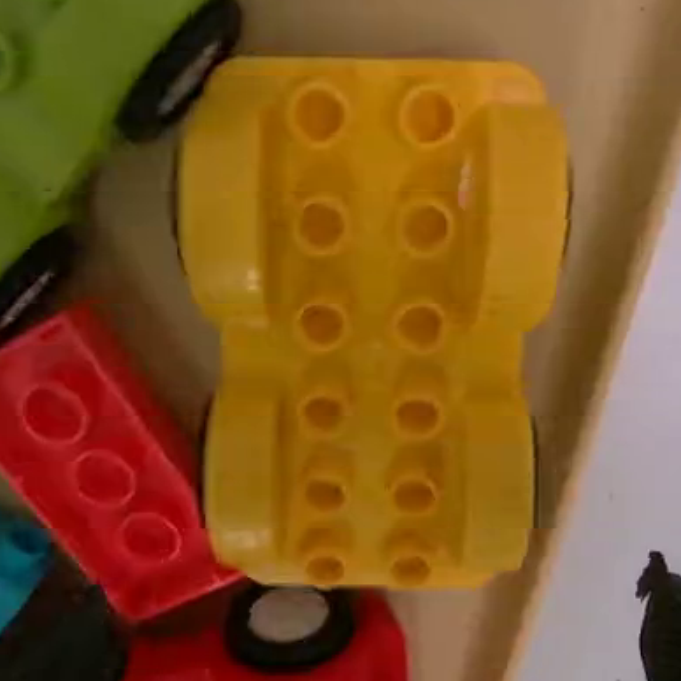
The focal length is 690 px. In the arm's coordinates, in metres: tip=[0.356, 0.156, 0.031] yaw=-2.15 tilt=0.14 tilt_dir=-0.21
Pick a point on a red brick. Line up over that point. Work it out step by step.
Red brick: at (97, 467)
Going straight down, the gripper lands at: (385, 509)
Error right in the picture ~ -0.057 m
Error up in the picture ~ 0.001 m
Picture right, in the arm's axes = (cos(yaw), sin(yaw)) = (cos(-2.15), sin(-2.15)) = (-0.547, -0.837)
Picture up, in the arm's axes = (-sin(yaw), cos(yaw)) = (0.837, -0.547)
Move = error right * picture right + error up * picture up = -0.057 * (-0.547, -0.837) + 0.001 * (0.837, -0.547) = (0.032, 0.047) m
Target = tip + move = (0.356, 0.156) + (0.032, 0.047) = (0.388, 0.203) m
Distance to move = sqrt(0.032**2 + 0.047**2) = 0.057 m
Lined up to begin with (within 0.02 m)? 0.057 >= 0.02, so no
